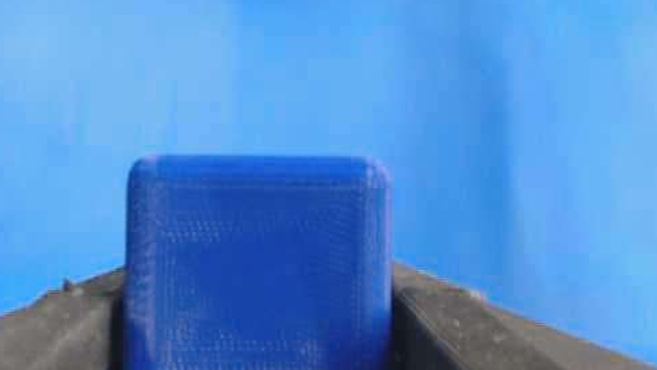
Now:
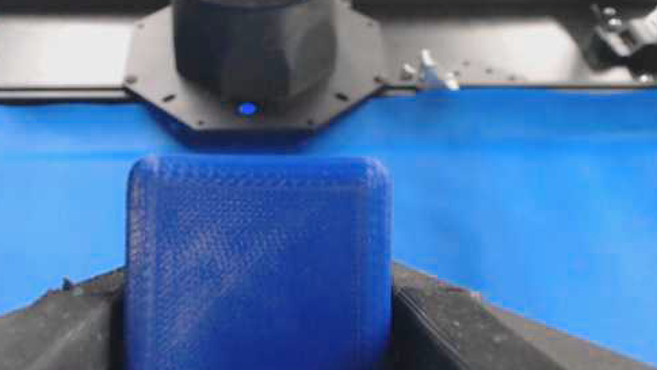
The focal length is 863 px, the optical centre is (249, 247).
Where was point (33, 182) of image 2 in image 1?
[14, 12]
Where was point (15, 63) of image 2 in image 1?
out of view
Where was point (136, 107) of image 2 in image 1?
out of view
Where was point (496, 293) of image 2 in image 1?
[520, 137]
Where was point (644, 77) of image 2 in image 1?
out of view
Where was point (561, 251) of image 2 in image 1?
[594, 87]
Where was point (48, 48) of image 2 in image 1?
out of view
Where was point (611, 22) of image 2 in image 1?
out of view
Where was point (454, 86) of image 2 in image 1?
out of view
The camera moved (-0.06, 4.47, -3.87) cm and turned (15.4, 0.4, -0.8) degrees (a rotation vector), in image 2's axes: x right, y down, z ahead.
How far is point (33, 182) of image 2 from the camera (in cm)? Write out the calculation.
Same point in image 1: (14, 12)
Lens distortion: small
With the camera's turn undone = (14, 12) rotated by (-15.4, -0.4, 0.8) degrees = (18, 246)
Disparity in y = 246 - 182 = 64 px
Pixels from centre = 246 - 247 = -1 px
Depth = (focal length * move down - pixels from centre * move ahead) / disparity = (863 * 4.47 - (-1) * (-3.87)) / 64 = (3857.61 - 3.87) / 64 = 3853.74 / 64 = 60.2 cm
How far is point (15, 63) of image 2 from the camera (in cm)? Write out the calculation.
Same point in image 1: out of view, so can't triangulate
Depth by eye ≈ 72.0 cm
